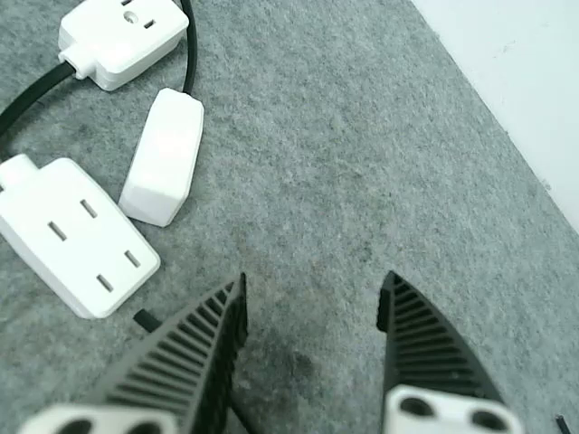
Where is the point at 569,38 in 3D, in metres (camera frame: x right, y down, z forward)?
(0.248, -0.158, 0.356)

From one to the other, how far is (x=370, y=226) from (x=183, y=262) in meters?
0.125

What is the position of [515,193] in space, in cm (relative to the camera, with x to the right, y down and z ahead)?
(22.0, -2.5, 39.6)

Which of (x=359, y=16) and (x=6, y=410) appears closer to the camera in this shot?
(x=6, y=410)

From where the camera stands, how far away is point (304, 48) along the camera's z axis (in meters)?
0.267

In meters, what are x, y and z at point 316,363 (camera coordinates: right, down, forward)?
(0.014, 0.071, 0.199)

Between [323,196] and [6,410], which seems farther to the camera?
[323,196]

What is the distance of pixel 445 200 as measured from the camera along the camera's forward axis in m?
0.316

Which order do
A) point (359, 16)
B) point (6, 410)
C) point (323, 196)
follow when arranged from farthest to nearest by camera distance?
point (359, 16) > point (323, 196) > point (6, 410)

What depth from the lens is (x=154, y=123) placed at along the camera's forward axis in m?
0.155

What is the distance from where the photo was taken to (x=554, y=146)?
1.380 ft

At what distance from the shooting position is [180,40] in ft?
0.684

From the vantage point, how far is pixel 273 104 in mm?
235

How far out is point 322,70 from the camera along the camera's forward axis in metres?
0.272

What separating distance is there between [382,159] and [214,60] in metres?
0.130

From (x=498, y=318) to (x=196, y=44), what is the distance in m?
0.281

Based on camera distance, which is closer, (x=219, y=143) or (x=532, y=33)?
(x=219, y=143)

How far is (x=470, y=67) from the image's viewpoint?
40.4 centimetres

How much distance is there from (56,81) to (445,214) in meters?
0.263

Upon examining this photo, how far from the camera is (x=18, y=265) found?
5.48 inches

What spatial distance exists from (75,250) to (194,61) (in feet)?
0.370

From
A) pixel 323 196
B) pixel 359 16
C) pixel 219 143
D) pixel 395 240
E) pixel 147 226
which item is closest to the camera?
pixel 147 226

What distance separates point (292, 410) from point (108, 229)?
0.114 metres
